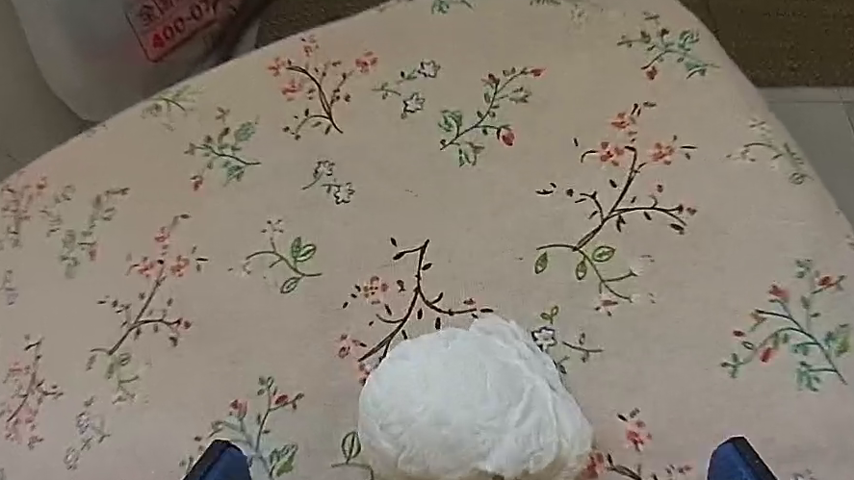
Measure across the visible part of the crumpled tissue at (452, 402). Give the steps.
Real size ≈ 6.8 cm
Edges: (358, 404), (576, 401)
Size in pixels = √((576 - 358)² + (404 - 401)²) = 218 px
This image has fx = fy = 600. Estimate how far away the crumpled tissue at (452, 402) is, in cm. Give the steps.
Depth = focal length × real size / size in pixels = 600 × 6.8 / 218 = 18.7 cm
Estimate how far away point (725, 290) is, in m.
0.193
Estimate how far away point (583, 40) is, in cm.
23.4
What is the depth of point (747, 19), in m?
0.523
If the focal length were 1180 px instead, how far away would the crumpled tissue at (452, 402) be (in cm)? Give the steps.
Depth = focal length × real size / size in pixels = 1180 × 6.8 / 218 = 36.8 cm
